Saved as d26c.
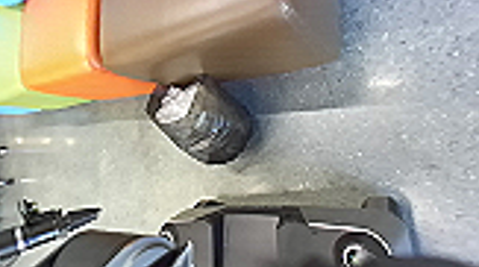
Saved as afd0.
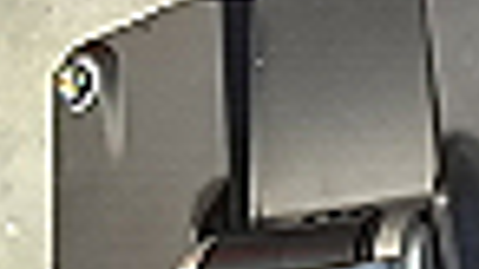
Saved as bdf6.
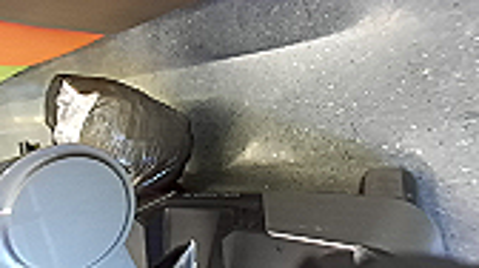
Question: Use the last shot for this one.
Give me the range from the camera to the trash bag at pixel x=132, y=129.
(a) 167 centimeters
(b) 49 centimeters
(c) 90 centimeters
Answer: b

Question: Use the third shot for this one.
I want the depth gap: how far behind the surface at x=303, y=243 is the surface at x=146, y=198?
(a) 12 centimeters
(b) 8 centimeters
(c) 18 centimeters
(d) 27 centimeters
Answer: d

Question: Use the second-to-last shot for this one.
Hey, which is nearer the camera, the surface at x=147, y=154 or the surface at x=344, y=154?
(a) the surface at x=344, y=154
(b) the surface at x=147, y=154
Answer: a

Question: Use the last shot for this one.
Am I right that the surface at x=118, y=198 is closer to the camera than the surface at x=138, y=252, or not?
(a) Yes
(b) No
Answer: a

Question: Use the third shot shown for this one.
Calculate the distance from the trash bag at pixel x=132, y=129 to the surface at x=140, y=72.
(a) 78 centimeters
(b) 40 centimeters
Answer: b

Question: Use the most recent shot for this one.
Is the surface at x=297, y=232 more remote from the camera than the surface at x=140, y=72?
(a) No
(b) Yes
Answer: a

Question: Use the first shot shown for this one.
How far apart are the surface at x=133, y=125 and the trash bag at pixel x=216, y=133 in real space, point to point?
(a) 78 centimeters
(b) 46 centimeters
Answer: a

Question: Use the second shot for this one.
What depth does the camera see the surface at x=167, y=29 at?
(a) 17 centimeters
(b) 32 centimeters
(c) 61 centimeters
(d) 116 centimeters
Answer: c

